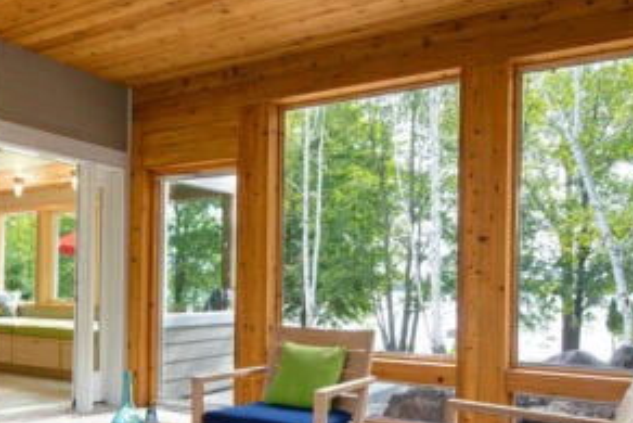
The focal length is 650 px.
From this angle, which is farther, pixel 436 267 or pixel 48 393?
pixel 48 393

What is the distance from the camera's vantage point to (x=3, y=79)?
179 inches

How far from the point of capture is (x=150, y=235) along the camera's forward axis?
5.49 metres

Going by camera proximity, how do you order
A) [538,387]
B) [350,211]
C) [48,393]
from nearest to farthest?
1. [538,387]
2. [350,211]
3. [48,393]

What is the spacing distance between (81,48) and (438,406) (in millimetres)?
3585

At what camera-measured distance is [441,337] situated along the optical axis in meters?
4.33

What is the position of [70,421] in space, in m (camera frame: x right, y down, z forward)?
(-1.88, 1.60, 4.64)

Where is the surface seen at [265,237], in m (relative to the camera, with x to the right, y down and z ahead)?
(-0.39, 0.21, 4.87)

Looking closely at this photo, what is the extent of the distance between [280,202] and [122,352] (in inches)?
75.8

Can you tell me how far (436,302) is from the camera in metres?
4.38

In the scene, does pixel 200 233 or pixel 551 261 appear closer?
pixel 551 261

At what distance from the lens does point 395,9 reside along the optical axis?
167 inches

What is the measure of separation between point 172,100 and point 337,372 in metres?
2.95

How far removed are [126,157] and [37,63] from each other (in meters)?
1.07

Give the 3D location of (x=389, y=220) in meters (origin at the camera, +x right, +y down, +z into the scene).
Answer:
(0.49, 0.08, 4.60)

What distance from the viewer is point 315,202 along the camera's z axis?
4.86 meters

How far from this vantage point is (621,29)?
12.9 ft

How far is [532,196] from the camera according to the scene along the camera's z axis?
4160 millimetres

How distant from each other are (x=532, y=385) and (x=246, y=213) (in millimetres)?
2331

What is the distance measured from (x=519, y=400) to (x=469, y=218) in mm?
1168

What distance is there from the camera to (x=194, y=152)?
17.3 ft

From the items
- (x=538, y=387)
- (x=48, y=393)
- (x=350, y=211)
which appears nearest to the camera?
(x=538, y=387)

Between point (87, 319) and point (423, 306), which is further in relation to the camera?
point (87, 319)
